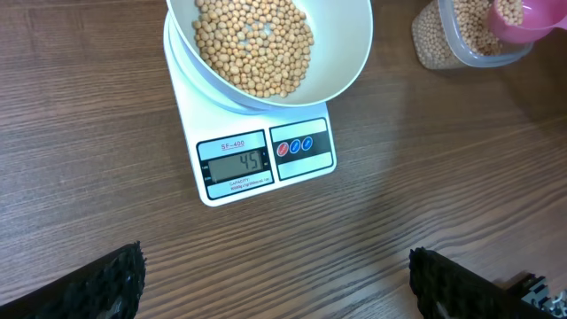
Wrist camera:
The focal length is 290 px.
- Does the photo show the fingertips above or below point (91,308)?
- The fingertips appear above point (91,308) in the photo.
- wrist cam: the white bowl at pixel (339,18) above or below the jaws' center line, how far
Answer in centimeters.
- Just 7.4 centimetres up.
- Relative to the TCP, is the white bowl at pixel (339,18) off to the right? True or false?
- true
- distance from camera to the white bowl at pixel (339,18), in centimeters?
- It's 27.1 centimetres away.
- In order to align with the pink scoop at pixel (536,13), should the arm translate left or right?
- From what I can see, right.
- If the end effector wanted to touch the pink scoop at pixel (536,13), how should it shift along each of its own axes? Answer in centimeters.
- Go 28.7 centimetres right, 7.9 centimetres up and 29.6 centimetres forward.
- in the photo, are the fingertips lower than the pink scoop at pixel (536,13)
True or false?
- True.
